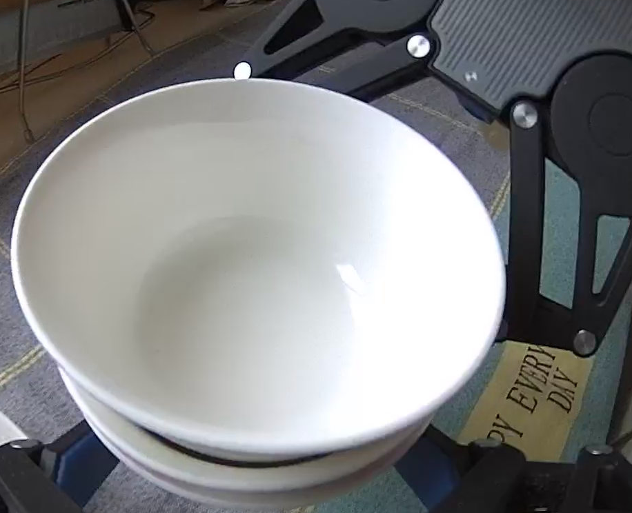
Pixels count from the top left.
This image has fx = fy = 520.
- Compute the depth of pixel (189,394) in camera coordinates.
(A) 127 mm (B) 66 mm
- (A)
- How far into the scene is pixel (305,274), counting from the camera?
(A) 58 mm (B) 155 mm (C) 253 mm (D) 95 mm
- (B)
- Could you estimate how far pixel (260,457) is from the camera?
(A) 46 mm (B) 82 mm (C) 145 mm
- (B)
- What is the depth value of pixel (274,144)?
(A) 70 mm (B) 150 mm
- (B)
